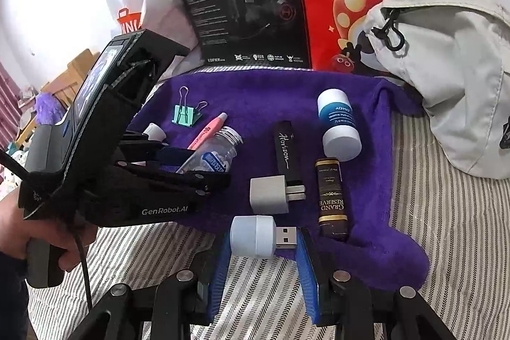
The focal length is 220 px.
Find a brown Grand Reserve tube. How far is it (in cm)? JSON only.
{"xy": [334, 225], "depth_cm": 16.3}
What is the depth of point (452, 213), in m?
0.153
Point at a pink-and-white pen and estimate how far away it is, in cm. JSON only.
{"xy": [207, 128], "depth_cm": 26.1}
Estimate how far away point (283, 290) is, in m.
0.156
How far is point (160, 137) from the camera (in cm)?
27.0
